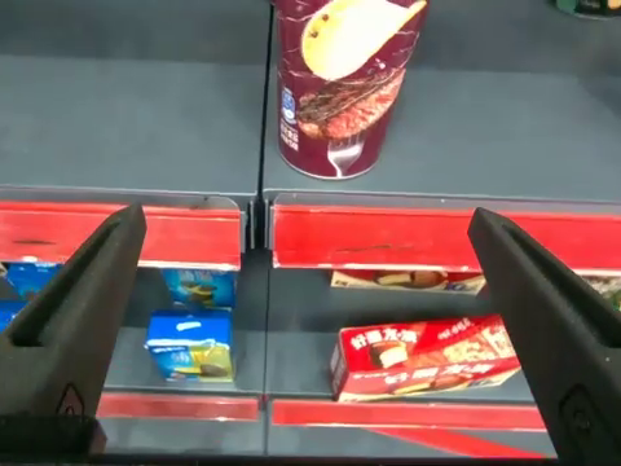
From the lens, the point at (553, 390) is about 9.1cm away.
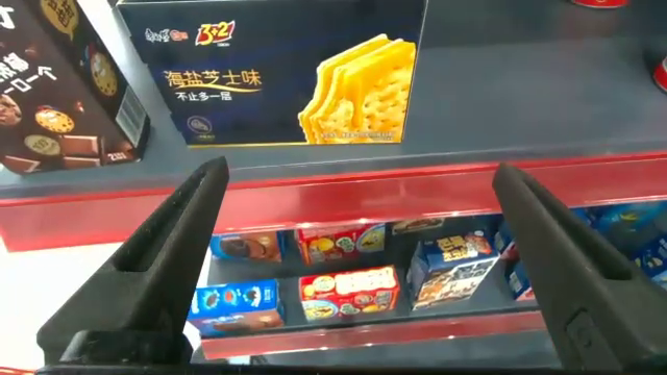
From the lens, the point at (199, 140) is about 25.0cm away.
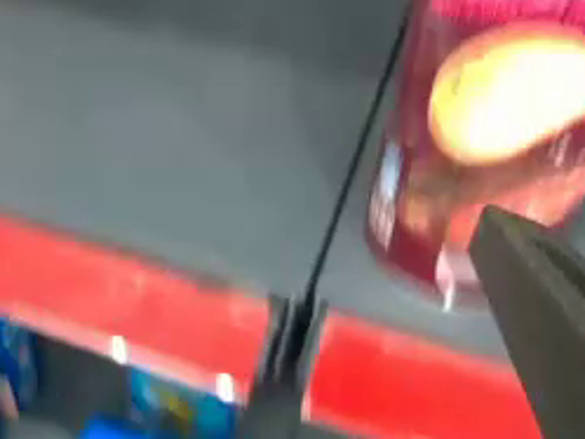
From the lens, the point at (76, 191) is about 31.7cm away.
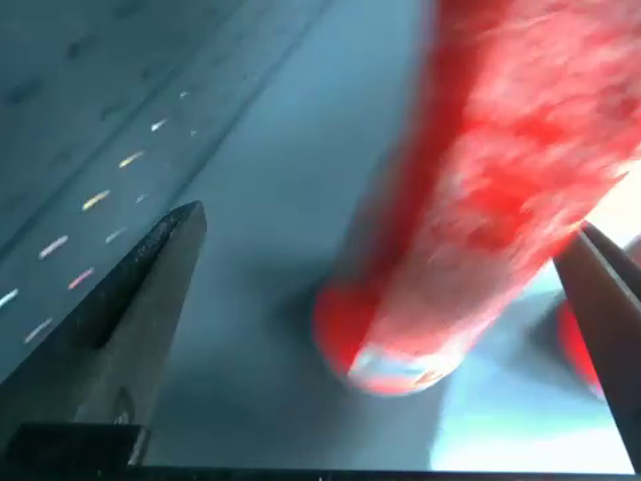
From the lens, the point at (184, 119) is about 20.8cm away.
